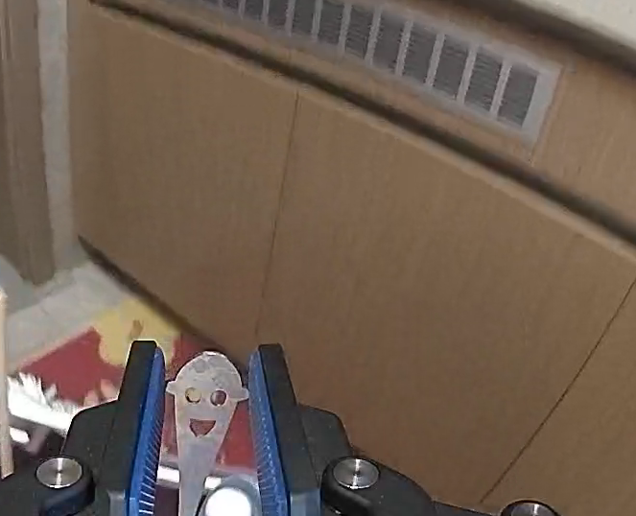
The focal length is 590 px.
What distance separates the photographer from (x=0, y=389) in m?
0.235

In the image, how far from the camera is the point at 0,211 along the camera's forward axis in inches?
43.39

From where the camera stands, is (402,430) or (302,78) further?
(402,430)

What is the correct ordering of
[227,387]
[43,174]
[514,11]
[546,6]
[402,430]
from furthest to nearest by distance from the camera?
[43,174] > [402,430] > [514,11] > [546,6] > [227,387]

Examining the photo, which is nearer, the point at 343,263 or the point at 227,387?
the point at 227,387

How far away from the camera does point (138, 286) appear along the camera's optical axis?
4.074ft

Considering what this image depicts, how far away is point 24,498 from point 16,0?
3.186 feet

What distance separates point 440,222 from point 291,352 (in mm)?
366

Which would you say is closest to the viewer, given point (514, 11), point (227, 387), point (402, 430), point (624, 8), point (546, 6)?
point (227, 387)

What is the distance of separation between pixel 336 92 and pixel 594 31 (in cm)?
31.5

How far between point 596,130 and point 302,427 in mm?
512

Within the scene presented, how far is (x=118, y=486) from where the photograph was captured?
0.078m

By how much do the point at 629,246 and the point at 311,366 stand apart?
519mm

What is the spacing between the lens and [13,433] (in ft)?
0.862

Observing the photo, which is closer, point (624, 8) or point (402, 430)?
point (624, 8)

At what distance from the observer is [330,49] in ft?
2.109

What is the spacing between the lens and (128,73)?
0.871 metres

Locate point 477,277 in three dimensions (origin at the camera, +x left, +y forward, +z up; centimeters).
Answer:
(-18.2, 65.6, -2.4)

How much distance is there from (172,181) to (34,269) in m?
0.456

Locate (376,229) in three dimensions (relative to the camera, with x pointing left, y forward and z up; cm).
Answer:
(-7.1, 71.4, 3.3)

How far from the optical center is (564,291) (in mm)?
595

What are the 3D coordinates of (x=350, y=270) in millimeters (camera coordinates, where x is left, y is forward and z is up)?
(-43, 769, -17)

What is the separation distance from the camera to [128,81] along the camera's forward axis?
0.877 m
